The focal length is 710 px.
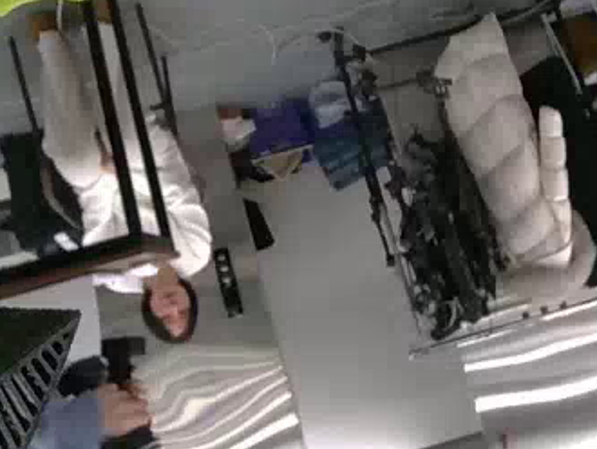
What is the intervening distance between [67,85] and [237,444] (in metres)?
2.20

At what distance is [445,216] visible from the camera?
10.349 feet

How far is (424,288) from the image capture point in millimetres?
3315

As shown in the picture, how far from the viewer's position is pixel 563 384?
368.1cm

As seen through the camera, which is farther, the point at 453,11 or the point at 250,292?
the point at 250,292

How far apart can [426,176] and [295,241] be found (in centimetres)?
164.8

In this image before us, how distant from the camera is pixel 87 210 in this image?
2539 millimetres

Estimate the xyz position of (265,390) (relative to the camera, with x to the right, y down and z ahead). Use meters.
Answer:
(-0.169, 0.849, 3.842)

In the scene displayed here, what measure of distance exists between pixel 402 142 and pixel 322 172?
53.22 inches

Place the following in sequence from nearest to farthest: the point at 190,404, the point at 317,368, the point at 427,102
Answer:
the point at 427,102
the point at 190,404
the point at 317,368

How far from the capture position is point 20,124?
3429 millimetres

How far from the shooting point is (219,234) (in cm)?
387.2

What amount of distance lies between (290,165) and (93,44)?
2831 mm

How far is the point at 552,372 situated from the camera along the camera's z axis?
12.066 ft

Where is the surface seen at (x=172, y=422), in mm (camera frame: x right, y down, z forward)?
(-642, 1007, 3837)

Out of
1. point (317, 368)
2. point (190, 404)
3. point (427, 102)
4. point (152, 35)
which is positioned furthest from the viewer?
point (317, 368)

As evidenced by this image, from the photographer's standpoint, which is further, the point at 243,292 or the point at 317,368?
the point at 317,368

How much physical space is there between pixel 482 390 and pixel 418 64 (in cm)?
169.8

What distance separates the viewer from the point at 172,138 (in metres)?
2.61

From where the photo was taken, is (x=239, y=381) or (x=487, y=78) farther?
(x=239, y=381)

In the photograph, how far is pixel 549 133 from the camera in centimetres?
307.9

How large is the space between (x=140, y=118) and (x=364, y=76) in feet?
5.33

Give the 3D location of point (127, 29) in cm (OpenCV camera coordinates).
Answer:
(-66.3, -75.6, 271.6)
